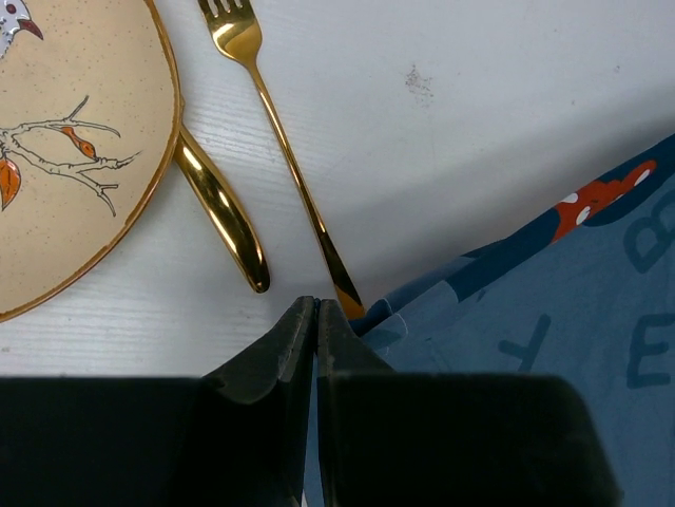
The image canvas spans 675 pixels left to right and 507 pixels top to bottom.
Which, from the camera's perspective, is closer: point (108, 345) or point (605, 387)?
point (108, 345)

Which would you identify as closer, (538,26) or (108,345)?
(108,345)

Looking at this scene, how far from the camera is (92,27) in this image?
180 mm

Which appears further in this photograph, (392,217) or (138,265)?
(392,217)

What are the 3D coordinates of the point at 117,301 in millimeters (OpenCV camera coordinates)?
(-108, 21, 205)

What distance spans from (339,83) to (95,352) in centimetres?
18.5

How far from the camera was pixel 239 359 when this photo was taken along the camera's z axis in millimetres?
89

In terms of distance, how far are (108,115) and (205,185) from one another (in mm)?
52

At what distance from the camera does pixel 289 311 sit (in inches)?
5.08

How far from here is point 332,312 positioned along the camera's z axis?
4.94 inches

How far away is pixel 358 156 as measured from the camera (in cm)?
22.4

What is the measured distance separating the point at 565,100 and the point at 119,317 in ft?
0.936

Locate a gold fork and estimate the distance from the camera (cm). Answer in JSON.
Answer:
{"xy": [284, 149], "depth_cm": 21.2}

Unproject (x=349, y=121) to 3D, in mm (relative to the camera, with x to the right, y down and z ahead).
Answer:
(9, -74, 220)

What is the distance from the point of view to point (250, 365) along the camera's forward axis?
8.5 centimetres

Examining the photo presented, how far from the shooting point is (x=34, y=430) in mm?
31

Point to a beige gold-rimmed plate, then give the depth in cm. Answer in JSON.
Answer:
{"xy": [74, 158], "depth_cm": 18.5}

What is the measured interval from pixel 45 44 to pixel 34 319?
12.5cm

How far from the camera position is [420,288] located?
0.169 metres
